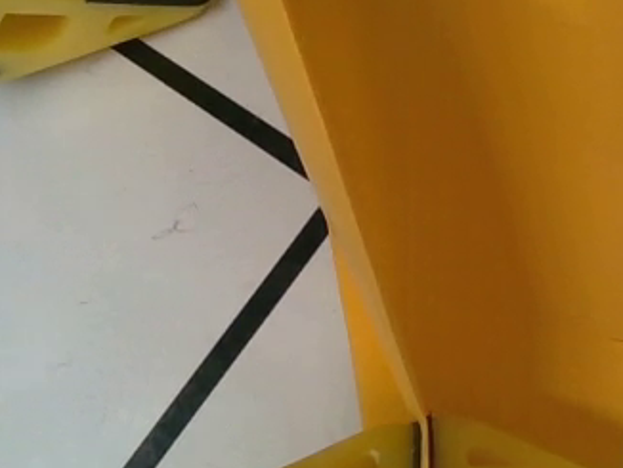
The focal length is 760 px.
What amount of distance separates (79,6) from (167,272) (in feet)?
0.137

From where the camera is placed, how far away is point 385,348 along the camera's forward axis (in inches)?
3.94

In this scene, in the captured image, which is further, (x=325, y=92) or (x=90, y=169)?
(x=90, y=169)

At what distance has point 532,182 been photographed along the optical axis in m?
0.102

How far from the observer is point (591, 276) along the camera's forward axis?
98 mm

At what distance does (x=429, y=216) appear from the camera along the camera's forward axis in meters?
0.104

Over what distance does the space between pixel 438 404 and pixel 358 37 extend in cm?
5.4

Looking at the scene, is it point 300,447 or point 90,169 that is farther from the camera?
point 90,169

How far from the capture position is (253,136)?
12.2cm

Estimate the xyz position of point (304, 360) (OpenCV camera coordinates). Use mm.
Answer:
(-1, 18, 109)

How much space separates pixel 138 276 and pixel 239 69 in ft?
0.121

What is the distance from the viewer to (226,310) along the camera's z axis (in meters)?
0.115

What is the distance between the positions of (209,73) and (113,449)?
0.060 meters

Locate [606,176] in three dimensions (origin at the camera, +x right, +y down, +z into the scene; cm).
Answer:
(4.1, -0.8, 10.0)

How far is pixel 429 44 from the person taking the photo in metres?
0.110

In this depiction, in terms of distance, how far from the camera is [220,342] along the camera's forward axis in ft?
0.373

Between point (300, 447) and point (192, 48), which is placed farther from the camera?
point (192, 48)

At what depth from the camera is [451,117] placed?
0.107 meters

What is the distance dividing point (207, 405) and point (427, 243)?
3.9 cm

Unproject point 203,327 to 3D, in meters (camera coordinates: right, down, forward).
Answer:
(-0.016, 0.014, 0.115)
